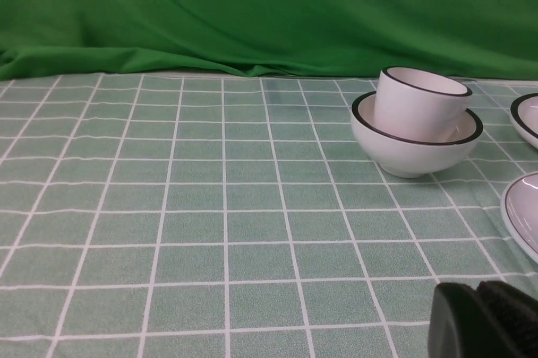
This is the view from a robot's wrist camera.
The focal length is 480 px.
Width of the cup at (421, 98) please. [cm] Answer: I'd estimate 7.2cm.
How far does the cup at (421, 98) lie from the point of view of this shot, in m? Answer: 0.380m or so.
